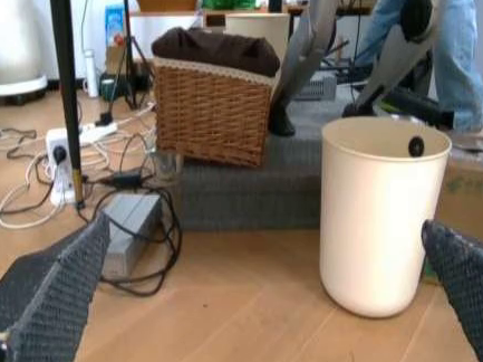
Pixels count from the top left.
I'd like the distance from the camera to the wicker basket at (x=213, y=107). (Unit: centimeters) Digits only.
93.8

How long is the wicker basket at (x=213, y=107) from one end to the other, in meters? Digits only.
0.289

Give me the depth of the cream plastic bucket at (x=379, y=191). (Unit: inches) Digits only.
23.5

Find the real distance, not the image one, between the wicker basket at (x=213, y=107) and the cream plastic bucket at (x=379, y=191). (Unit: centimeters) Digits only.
48.2

